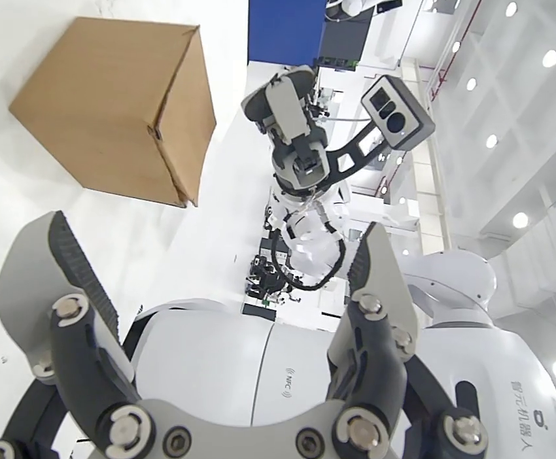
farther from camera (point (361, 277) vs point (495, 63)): point (495, 63)
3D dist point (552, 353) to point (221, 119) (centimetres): 625.2
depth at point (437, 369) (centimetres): 43.4
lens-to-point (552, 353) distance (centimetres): 476.9
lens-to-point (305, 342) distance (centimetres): 49.3
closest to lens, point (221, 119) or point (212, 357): point (212, 357)
